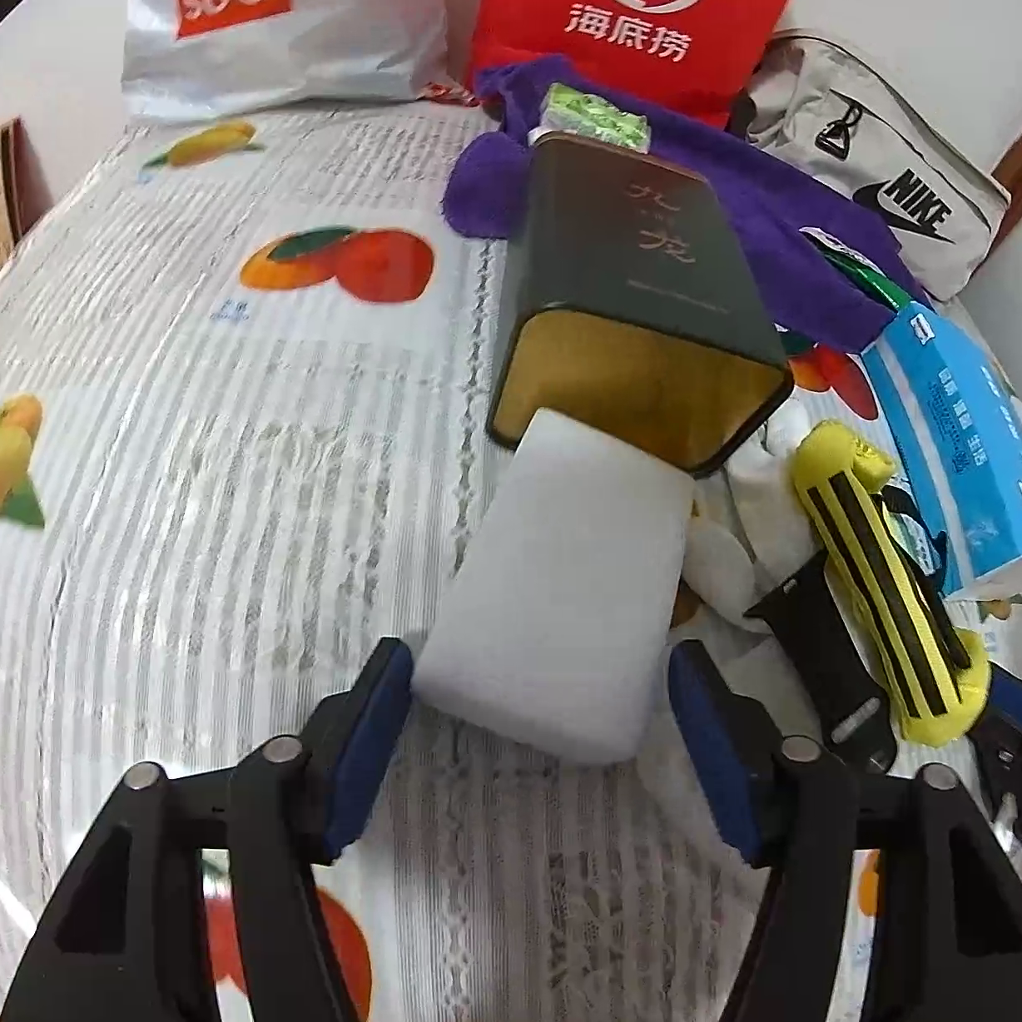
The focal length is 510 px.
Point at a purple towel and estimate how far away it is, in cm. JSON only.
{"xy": [768, 200], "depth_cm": 33.0}
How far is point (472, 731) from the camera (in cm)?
12.1
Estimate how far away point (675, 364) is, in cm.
12.5
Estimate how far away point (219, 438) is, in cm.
13.7
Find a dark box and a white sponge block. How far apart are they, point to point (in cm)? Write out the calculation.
Dark box: at (634, 324), depth: about 11.4 cm
White sponge block: at (547, 640), depth: about 10.5 cm
Gap in the image plane: about 7.4 cm
Depth gap = 11.4 - 10.5 = 0.9 cm
Total distance = sqrt(gap in the image plane^2 + depth gap^2) = sqrt(7.4^2 + 0.9^2) = 7.5 cm
